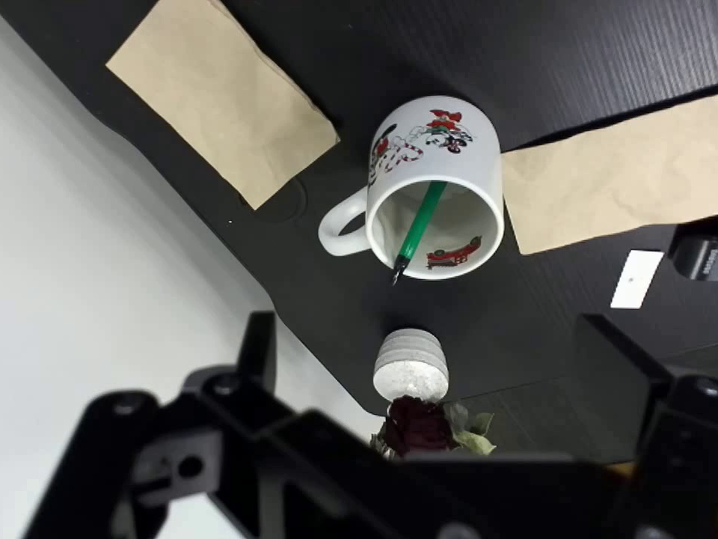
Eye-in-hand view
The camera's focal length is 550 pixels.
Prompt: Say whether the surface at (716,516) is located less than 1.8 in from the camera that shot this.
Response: no

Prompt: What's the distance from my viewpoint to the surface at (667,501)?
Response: Looks like 3.1 in.

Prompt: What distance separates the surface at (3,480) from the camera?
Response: Its depth is about 17.2 in.

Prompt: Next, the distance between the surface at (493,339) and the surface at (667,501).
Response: My estimate is 20.1 in.

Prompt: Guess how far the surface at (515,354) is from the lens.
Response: It's about 23.3 in away.

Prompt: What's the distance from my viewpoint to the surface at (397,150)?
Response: The camera is 14.0 in from the surface at (397,150).

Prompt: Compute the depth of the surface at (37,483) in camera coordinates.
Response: Estimated at 18.1 in.

